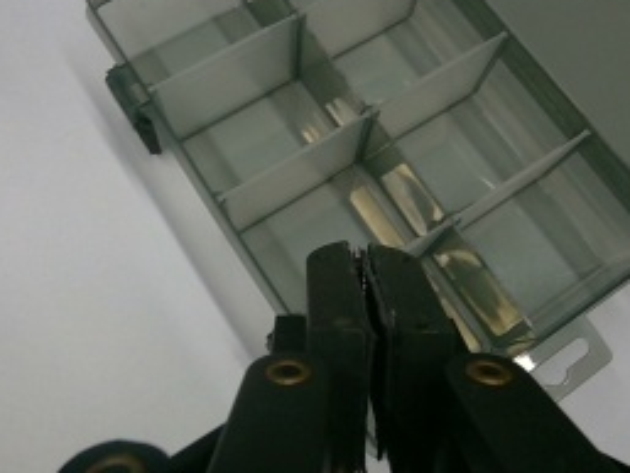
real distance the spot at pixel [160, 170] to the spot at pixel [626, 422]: 8 inches.
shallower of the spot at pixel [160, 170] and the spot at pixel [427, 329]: The spot at pixel [427, 329].
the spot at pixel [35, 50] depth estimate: 9 inches.
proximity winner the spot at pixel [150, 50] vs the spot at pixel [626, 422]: The spot at pixel [626, 422].
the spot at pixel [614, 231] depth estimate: 9 inches.
